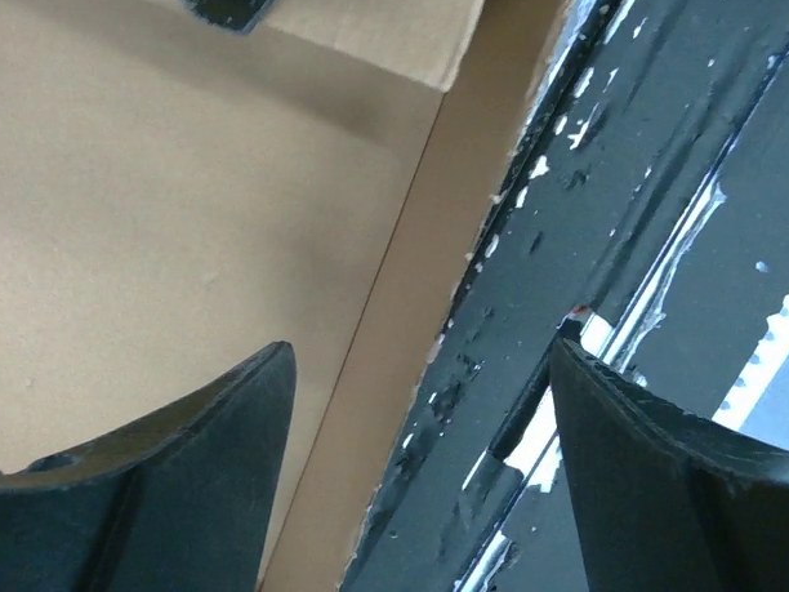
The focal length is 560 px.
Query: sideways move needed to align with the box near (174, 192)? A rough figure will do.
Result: Left: 9 centimeters
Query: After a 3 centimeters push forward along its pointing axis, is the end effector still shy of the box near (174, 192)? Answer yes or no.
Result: Yes
